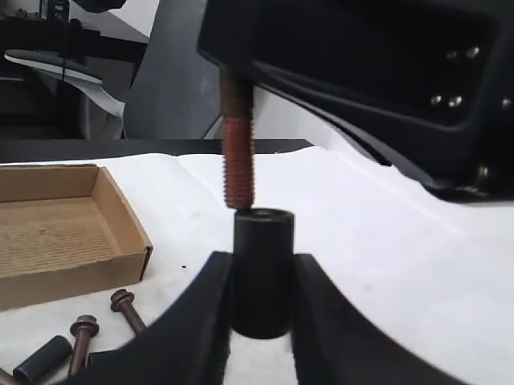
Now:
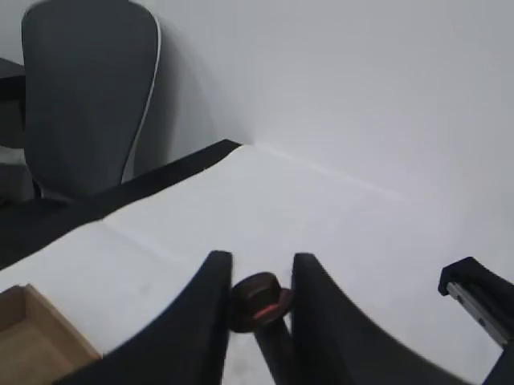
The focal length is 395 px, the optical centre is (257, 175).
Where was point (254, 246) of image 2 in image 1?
[302, 221]
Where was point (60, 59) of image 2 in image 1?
[183, 32]
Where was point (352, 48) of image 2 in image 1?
hidden
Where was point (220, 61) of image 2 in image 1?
hidden
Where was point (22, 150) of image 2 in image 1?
[123, 104]
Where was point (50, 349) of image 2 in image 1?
[102, 224]
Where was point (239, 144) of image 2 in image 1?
[313, 145]
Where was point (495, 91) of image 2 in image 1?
out of view
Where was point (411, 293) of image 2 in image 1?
[451, 315]
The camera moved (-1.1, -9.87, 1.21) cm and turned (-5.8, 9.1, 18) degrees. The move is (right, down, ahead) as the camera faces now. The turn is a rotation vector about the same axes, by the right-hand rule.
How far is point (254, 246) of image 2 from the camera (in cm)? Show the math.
Match in image 1: (302, 221)
Lens distortion: small
Corrected for the turn = (302, 221) rotated by (5.8, -9.1, -18) degrees = (246, 175)
Parallax in y = 175 - 246 = -71 px
Pixels from centre = 175 - 175 = 0 px
Depth = (focal length * move down - pixels from centre * move ahead) / parallax = (395 * (-9.87) - 0 * 1.21) / (-71) = (-3898.65 - 0) / (-71) = -3898.65 / (-71) = 54.9 cm
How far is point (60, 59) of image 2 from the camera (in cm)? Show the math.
Match in image 1: (183, 32)
Lens distortion: small
Corrected for the turn = (183, 32) rotated by (5.8, -9.1, -18) degrees = (60, 20)
Parallax in y = 20 - 59 = -39 px
Pixels from centre = 20 - 175 = -155 px
Depth = (focal length * move down - pixels from centre * move ahead) / parallax = (395 * (-9.87) - (-155) * 1.21) / (-39) = (-3898.65 - (-187.55)) / (-39) = -3711.1 / (-39) = 95.2 cm
